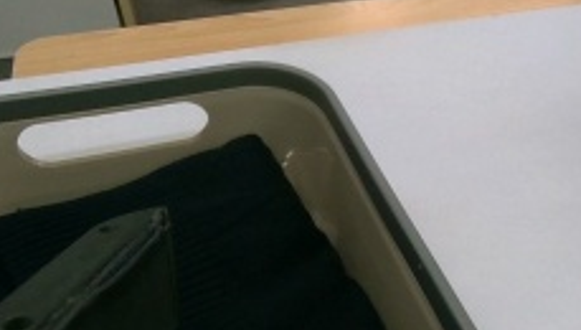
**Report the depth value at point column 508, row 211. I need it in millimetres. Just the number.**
313

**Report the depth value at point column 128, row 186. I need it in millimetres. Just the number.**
270

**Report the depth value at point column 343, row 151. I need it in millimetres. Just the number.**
239

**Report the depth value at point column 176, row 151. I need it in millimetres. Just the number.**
285

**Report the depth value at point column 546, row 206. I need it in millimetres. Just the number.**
315

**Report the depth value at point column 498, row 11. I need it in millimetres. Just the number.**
537

